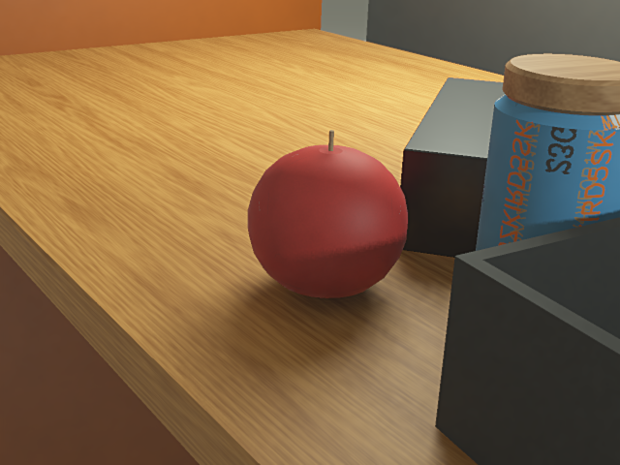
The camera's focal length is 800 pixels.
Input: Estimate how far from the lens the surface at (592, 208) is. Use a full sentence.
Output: Looking through the camera, the surface at (592, 208) is about 34.9 centimetres away.
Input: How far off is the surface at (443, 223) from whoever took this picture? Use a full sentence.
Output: The surface at (443, 223) has a depth from the camera of 45.8 centimetres.
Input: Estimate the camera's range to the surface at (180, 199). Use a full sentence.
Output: The camera sees the surface at (180, 199) at a depth of 53.7 centimetres.
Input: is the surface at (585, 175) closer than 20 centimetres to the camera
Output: no
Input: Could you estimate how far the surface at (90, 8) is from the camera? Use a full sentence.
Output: From the lens, the surface at (90, 8) is about 99.3 centimetres away.
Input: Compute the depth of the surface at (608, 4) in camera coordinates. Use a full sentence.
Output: Judging by eye, the surface at (608, 4) is 94.6 centimetres from the camera.
